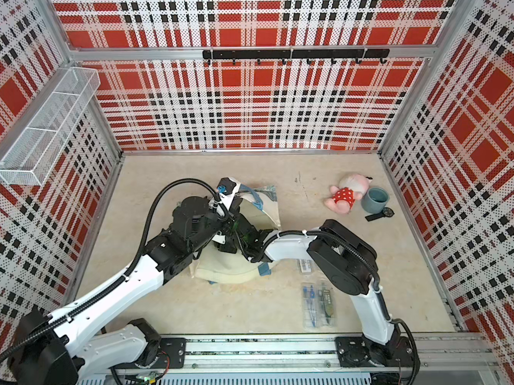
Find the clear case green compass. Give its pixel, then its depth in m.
(325, 295), 0.832 m
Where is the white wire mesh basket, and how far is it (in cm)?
(74, 93), 78.6 cm
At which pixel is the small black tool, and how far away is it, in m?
(387, 212), 1.031 m
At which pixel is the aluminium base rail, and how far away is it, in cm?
(429, 367), 72.4 cm
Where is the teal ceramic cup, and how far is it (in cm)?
(375, 199), 103.8 cm
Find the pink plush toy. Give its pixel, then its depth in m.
(350, 188), 1.020 m
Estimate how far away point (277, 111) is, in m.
1.143
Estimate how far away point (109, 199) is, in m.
1.093
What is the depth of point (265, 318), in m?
0.809
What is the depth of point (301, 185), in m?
1.119
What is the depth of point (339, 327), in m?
0.802
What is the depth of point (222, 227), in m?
0.653
